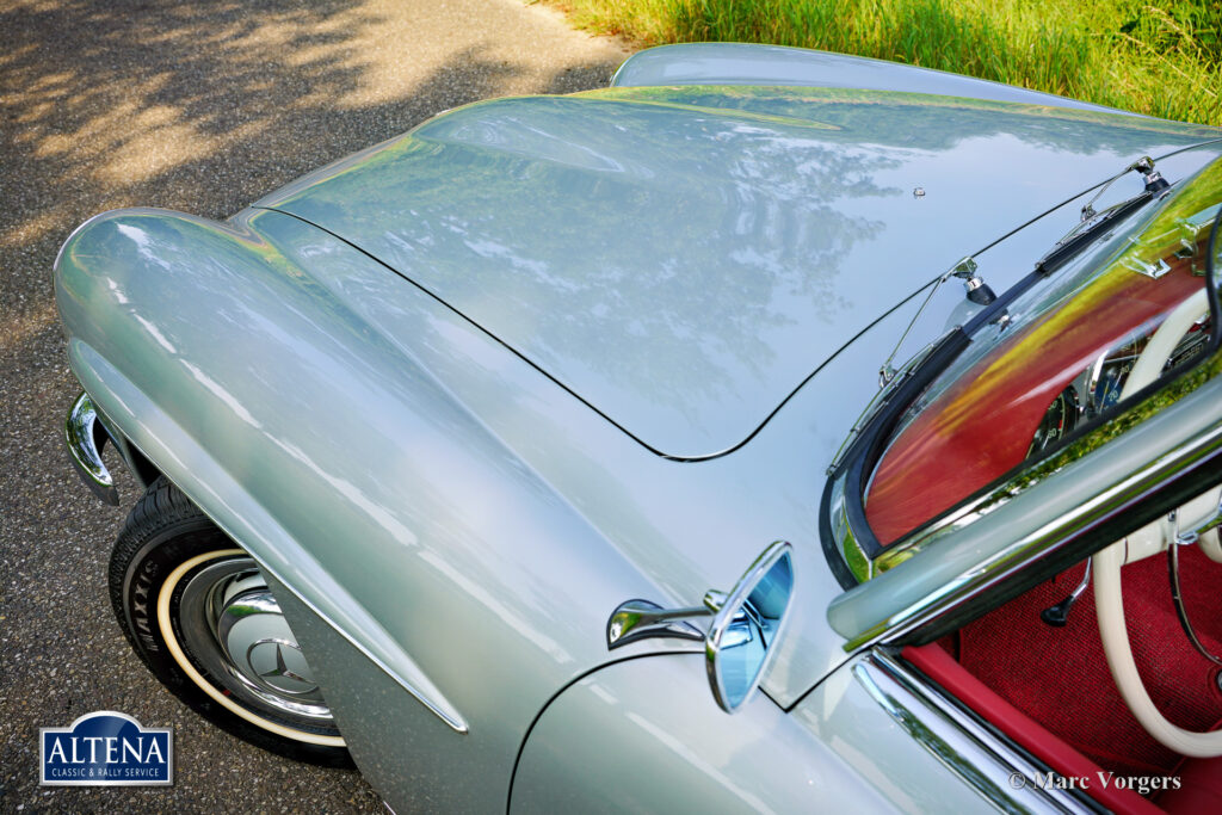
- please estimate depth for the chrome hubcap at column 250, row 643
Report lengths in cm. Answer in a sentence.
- The chrome hubcap at column 250, row 643 appears at a camera distance of 227.6 centimeters.
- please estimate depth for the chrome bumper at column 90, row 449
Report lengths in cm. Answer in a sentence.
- The chrome bumper at column 90, row 449 appears at a camera distance of 234.7 centimeters.
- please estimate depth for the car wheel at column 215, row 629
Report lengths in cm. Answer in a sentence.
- The car wheel at column 215, row 629 appears at a camera distance of 234.7 centimeters.
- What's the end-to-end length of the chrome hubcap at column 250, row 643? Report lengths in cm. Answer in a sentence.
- At full length, the chrome hubcap at column 250, row 643 measures close to 33.7 centimeters.
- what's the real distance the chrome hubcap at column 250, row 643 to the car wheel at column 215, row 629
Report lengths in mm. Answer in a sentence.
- From the chrome hubcap at column 250, row 643 to the car wheel at column 215, row 629 it is 107 millimeters.
